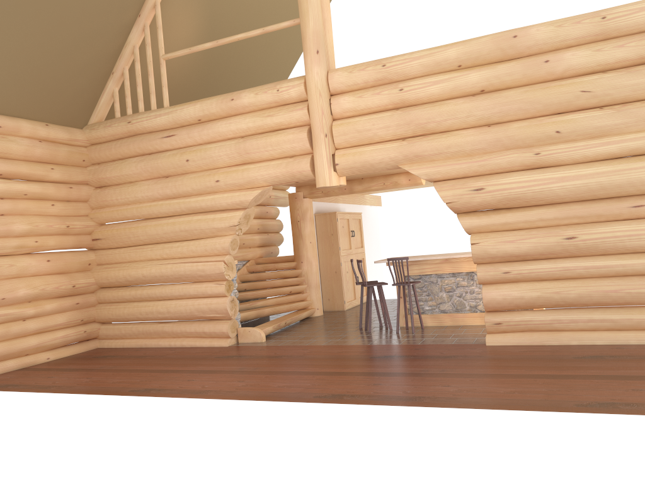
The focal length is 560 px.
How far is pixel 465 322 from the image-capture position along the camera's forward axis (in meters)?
9.95

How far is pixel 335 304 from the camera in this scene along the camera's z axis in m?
13.7

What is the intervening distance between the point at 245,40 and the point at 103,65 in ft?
13.2

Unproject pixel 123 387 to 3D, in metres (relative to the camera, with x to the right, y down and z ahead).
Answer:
(-2.68, 1.95, 7.52)

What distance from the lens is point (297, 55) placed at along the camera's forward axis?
51.8 ft

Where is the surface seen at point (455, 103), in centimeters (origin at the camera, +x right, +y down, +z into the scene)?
(196, -204, 826)

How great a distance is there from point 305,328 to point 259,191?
3.19 metres

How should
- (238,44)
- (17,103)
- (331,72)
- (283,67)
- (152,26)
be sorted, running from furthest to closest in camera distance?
(283,67) → (238,44) → (152,26) → (17,103) → (331,72)

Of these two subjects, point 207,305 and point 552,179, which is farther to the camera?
point 207,305

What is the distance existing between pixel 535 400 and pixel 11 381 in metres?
7.57

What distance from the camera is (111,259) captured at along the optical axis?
11143mm

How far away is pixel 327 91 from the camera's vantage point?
9091 millimetres

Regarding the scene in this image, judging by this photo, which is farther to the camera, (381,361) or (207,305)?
(207,305)

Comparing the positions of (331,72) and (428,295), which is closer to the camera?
(331,72)

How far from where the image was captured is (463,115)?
8202 millimetres

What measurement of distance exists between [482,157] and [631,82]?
6.86ft

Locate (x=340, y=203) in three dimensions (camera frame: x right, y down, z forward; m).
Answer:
(0.50, -1.05, 15.45)

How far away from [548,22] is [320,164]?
3.87 m

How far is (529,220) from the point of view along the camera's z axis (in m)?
7.96

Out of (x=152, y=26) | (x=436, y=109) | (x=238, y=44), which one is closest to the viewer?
(x=436, y=109)

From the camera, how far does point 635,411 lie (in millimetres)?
4851

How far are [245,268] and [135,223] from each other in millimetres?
3025

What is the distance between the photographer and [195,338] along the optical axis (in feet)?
33.8
